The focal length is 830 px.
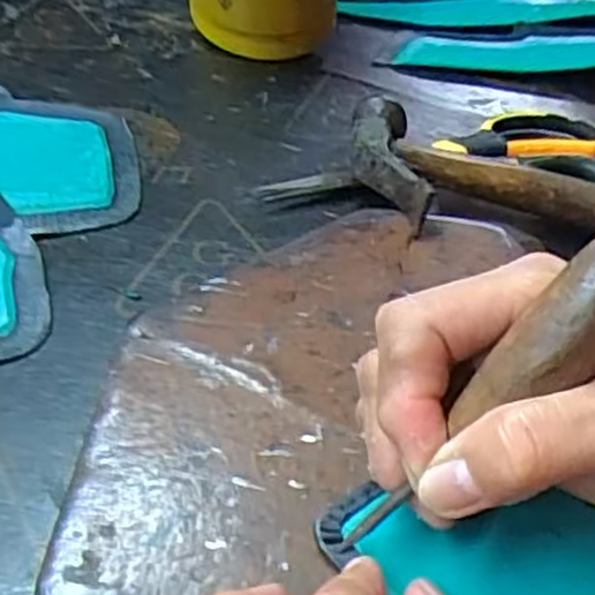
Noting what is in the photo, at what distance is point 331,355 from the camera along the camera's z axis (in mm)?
305

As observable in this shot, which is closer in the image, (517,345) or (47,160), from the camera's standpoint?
(517,345)

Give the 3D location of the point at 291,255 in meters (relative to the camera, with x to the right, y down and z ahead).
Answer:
(-0.002, -0.017, 0.351)

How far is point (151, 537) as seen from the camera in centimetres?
24.0

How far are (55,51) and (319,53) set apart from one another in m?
0.16

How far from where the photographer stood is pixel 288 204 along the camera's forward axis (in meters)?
0.41

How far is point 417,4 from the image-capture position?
61.2 cm

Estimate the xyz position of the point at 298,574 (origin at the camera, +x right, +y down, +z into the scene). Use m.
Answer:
(0.000, 0.080, 0.232)

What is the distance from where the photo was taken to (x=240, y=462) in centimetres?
26.4

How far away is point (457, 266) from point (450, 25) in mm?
298

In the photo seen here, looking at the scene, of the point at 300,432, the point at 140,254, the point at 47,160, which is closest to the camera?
the point at 300,432

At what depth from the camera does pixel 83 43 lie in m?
0.54

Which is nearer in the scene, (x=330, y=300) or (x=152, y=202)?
(x=330, y=300)

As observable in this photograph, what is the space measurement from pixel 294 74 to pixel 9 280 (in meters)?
0.25

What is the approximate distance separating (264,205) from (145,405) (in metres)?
0.16

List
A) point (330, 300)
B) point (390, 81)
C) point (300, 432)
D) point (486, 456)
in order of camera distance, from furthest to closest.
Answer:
point (390, 81) → point (330, 300) → point (300, 432) → point (486, 456)

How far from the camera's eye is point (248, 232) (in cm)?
39.8

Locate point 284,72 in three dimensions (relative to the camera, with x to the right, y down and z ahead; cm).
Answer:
(-0.7, -13.7, 52.9)

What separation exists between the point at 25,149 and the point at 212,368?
0.607 ft

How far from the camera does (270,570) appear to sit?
233mm

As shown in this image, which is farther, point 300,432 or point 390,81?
point 390,81

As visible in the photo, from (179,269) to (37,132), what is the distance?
0.12 m

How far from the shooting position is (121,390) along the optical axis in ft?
0.94
